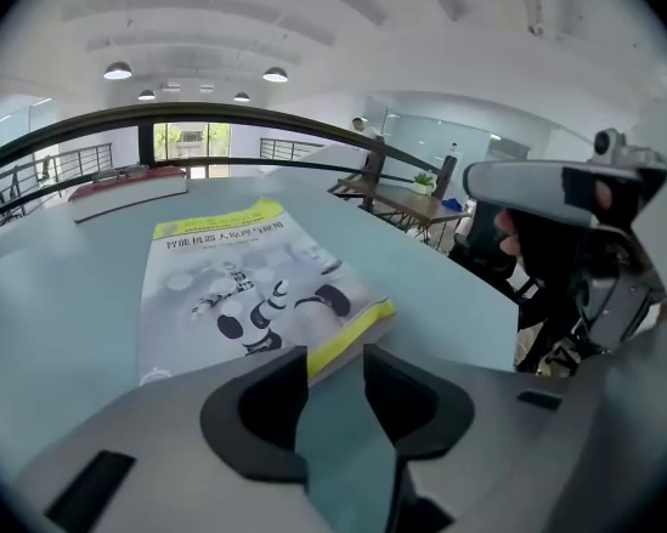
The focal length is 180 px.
closest to cam between point (445, 124) and point (454, 353)?
[a] point (454, 353)
[b] point (445, 124)
[a] point (454, 353)
Distance of point (445, 124) relative to point (430, 268)?
[a] 200 centimeters
[b] 543 centimeters
[c] 329 centimeters
[d] 121 centimeters
[b] 543 centimeters
is point (430, 268) closer than 60 centimeters to the camera
[a] Yes
[b] No
[a] Yes
How much extra depth does point (367, 251) have over point (451, 322)?
[a] 21 centimeters
[b] 5 centimeters
[c] 45 centimeters
[d] 10 centimeters
[d] 10 centimeters
I need to know which of point (333, 132) and point (204, 113) is farther from the camera.
[a] point (333, 132)
[b] point (204, 113)
[a] point (333, 132)
